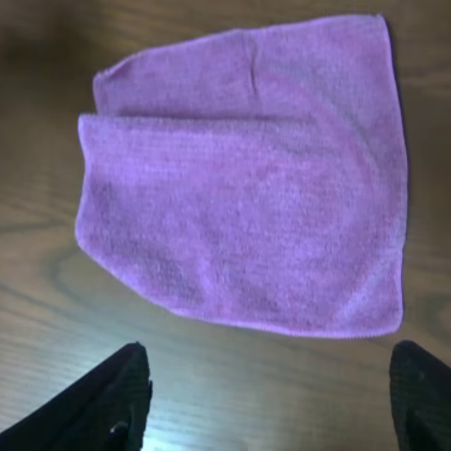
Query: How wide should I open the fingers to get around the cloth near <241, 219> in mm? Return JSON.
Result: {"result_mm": 292}
